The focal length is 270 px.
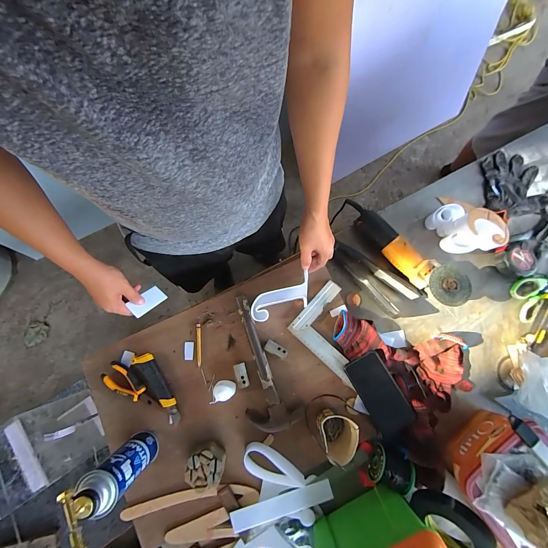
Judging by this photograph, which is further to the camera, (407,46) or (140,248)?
(407,46)

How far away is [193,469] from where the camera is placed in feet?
1.725

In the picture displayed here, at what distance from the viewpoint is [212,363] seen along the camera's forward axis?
60.9 centimetres

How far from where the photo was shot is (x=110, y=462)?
18.00 inches

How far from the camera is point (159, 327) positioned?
2.079 ft

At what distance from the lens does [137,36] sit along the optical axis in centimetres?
18.4

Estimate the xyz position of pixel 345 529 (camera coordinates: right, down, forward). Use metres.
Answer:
(0.133, 0.476, 0.504)

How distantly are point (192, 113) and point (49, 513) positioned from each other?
1039mm

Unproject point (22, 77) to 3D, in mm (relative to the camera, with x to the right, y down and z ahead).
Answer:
(-160, -124, 172)

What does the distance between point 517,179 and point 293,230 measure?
90.8 centimetres

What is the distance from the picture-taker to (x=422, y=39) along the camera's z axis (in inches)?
41.92

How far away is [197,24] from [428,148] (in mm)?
1670

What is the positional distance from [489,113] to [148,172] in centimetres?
189.8

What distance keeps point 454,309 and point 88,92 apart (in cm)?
75.3

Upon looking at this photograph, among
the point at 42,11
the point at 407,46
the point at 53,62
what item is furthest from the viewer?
the point at 407,46

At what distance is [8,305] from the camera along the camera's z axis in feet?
4.555

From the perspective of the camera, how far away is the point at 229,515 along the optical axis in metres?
0.544

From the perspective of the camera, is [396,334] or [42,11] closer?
[42,11]

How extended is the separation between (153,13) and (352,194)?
4.734ft

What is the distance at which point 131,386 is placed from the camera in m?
0.579

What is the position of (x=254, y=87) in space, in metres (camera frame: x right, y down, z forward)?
(-0.019, -0.176, 0.255)

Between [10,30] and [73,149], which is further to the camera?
[73,149]

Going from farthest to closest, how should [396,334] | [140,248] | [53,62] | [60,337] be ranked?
[60,337] → [396,334] → [140,248] → [53,62]
